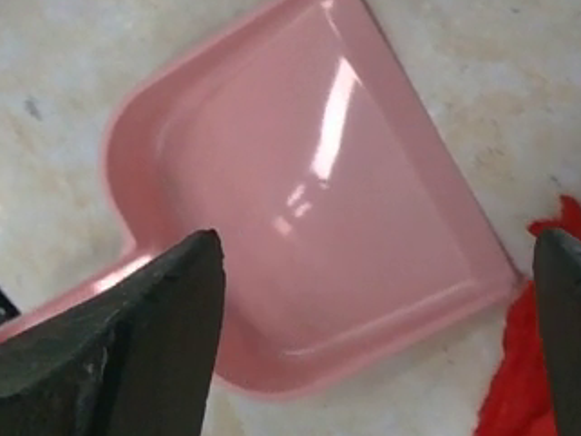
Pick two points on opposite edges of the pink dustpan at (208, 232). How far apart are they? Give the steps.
Actual size ≈ 13.7 cm
Edge pixels: (132, 95), (299, 393)
Apparent size = sqrt((299 - 132)^2 + (393 - 95)^2) = 342 px
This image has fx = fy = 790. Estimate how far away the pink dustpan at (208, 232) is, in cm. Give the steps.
Depth = focal length * actual size / apparent size = 790 * 13.7 / 342 = 31.6 cm
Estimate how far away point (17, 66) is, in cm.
35.5
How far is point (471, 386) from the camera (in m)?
0.315
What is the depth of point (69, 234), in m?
0.357
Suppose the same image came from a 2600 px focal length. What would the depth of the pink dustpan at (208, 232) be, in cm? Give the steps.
Depth = focal length * actual size / apparent size = 2600 * 13.7 / 342 = 104.2 cm
